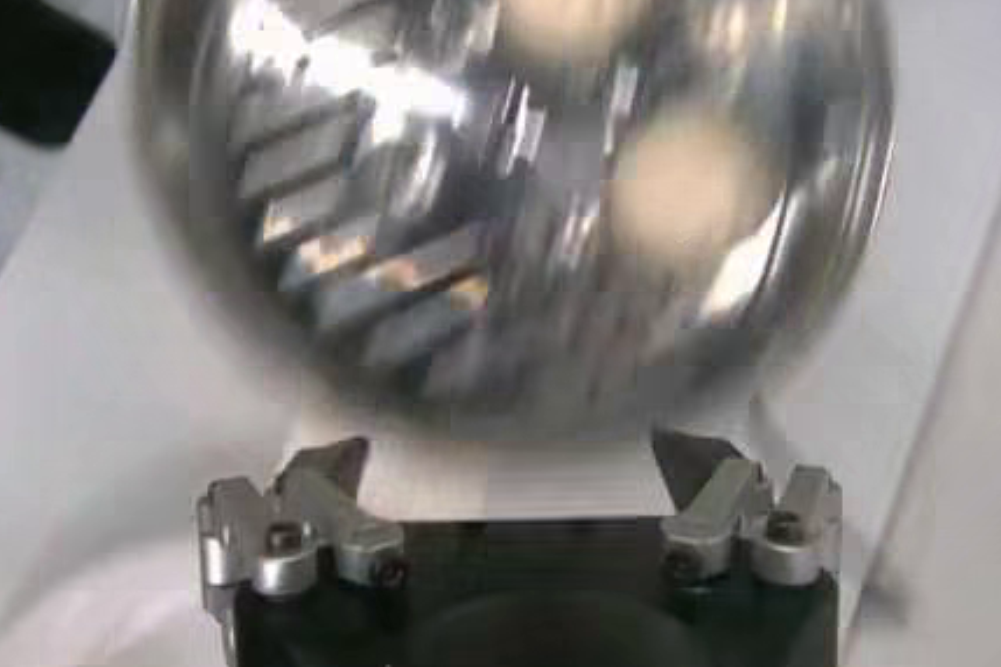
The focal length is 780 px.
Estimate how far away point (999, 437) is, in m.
0.534
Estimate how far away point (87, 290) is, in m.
0.476
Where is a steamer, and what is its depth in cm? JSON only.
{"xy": [348, 194], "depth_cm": 34.8}
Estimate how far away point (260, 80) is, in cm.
34.7
